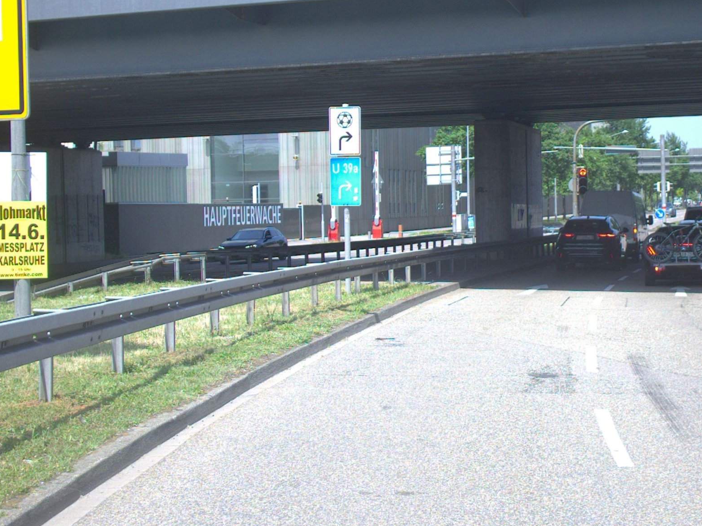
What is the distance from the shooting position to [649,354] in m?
18.4

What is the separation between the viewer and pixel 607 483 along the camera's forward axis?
9688 millimetres

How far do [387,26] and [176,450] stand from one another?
79.1 ft

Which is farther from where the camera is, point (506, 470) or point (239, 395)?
point (239, 395)

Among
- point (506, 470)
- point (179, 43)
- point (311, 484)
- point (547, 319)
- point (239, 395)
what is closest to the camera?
point (311, 484)

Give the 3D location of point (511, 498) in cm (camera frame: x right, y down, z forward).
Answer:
(94, 138, 907)

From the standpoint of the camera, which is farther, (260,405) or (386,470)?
(260,405)

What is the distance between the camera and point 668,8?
103 ft

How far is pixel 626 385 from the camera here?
49.7 ft

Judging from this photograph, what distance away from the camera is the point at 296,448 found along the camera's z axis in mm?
10822

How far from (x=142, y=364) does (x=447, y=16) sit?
1974 cm

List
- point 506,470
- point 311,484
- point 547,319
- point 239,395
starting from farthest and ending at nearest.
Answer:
point 547,319 > point 239,395 > point 506,470 > point 311,484

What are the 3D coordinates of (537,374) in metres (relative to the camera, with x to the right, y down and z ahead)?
(1.95, 1.16, 16.17)

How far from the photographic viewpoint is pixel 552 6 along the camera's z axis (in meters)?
32.4

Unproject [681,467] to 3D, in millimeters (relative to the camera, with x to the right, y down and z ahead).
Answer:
(2199, 1355, 10264)

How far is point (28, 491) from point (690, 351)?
39.7 ft

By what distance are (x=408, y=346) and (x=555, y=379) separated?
4.02 metres

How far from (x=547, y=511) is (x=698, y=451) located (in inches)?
108

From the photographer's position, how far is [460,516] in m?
8.43

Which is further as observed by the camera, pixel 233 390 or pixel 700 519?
pixel 233 390

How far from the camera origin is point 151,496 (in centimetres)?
895

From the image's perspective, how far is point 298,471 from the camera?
9868mm

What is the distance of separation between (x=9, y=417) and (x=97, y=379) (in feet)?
9.19
